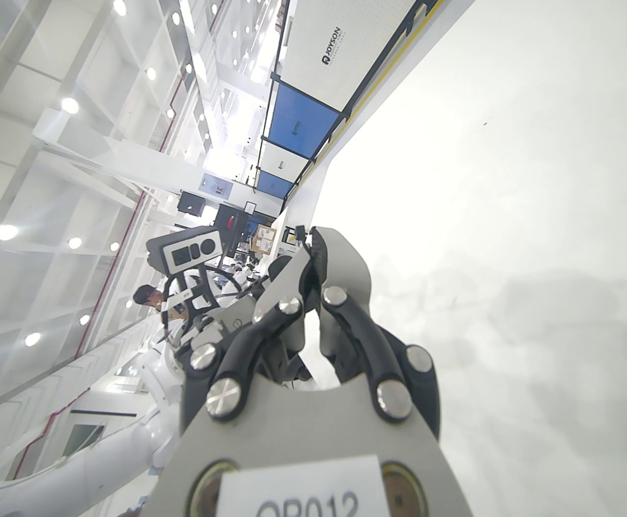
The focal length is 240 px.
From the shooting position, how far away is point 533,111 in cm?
18.5

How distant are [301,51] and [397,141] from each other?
2672 mm

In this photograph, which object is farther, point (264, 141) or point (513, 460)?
point (264, 141)

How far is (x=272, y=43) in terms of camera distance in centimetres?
566.3

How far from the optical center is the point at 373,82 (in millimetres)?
2362

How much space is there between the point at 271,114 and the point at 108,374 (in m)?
8.088

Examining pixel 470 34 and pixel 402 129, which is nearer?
pixel 470 34

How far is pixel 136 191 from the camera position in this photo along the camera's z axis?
6.190 m

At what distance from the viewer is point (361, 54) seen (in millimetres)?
2198

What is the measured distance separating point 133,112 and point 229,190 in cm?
291.6

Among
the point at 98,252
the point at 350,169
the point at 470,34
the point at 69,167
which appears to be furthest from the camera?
the point at 98,252

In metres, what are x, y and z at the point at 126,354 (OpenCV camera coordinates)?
(-5.728, 3.237, 6.451)

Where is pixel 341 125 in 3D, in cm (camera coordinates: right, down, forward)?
(33.9, -173.2, 316.0)

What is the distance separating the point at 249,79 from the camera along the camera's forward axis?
5.916 metres

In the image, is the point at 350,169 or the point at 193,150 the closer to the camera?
the point at 350,169

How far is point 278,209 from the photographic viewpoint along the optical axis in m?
5.625

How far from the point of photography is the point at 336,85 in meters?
2.590

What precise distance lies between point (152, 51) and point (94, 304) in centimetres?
680.8

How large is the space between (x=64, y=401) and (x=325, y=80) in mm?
8401

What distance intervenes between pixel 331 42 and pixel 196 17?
18.112 ft

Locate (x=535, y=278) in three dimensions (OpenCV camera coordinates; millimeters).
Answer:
(146, 22, 149)

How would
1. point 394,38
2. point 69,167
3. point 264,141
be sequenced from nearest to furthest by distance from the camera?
point 394,38, point 264,141, point 69,167

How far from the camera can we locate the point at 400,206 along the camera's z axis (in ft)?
1.034
